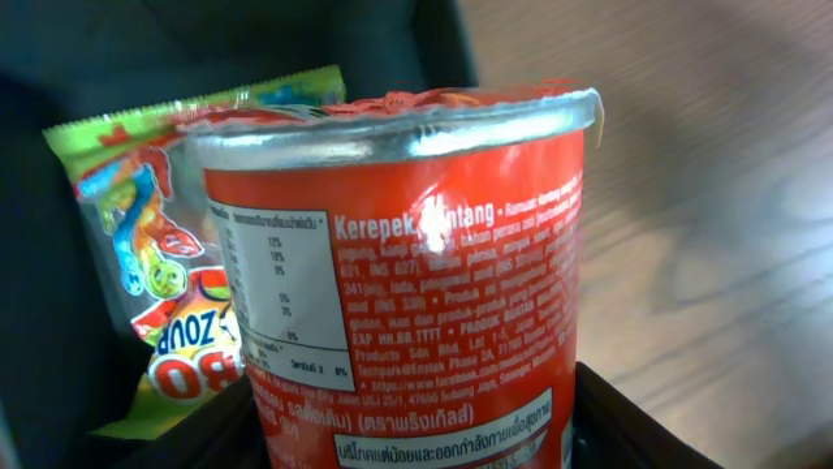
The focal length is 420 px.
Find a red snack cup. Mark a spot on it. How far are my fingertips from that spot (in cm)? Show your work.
Where the fingertips would meet: at (414, 384), depth: about 9.5 cm
Red snack cup: at (405, 248), depth: about 5.3 cm
Ahead = object depth - fingertip depth = 5.3 - 9.5 = -4.2 cm
Right of the fingertips: about -0.1 cm
Down from the fingertips: about -3.2 cm
Distance = sqrt(ahead^2 + right^2 + down^2) = sqrt((-4.2)^2 + (-0.1)^2 + (-3.2)^2) = 5.3 cm
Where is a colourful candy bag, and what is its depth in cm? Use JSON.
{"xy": [137, 254], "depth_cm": 18.5}
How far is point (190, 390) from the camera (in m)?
0.195
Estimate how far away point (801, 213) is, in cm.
28.2
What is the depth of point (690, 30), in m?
0.266
